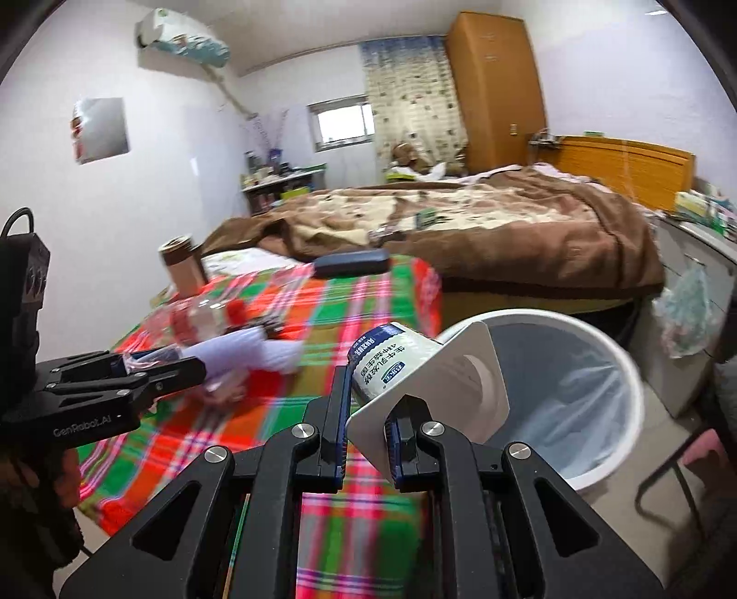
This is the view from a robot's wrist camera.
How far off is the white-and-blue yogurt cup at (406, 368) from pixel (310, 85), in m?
Estimated: 3.075 meters.
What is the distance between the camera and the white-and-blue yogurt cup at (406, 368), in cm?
10.2 centimeters, roughly.
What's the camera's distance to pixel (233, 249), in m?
Somewhere near 0.991 meters.
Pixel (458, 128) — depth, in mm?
Somewhere near 2194 millimeters.
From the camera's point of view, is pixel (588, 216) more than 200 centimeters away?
No
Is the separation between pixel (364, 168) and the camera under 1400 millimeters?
No
